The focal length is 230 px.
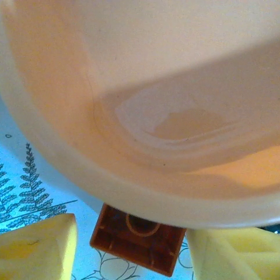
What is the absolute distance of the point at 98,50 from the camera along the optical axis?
0.113m

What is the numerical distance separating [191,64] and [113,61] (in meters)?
0.038

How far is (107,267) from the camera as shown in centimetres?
10.3

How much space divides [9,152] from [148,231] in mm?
79

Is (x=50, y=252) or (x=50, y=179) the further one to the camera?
(x=50, y=179)

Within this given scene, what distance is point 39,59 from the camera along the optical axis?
61 millimetres

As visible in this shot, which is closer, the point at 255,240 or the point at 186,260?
the point at 255,240

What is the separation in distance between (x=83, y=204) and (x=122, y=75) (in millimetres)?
66

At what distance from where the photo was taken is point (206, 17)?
11.7cm

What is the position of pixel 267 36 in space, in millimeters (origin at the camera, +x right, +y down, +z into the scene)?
(63, -51, 115)

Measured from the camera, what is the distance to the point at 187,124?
0.109m

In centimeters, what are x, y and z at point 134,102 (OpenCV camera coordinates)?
(-0.3, -1.8, 11.1)

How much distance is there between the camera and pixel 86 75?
0.352 ft

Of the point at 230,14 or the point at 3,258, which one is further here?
the point at 230,14

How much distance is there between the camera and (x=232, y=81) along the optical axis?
112 millimetres

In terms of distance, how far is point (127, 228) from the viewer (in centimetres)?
8.5

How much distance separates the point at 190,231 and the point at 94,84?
78mm

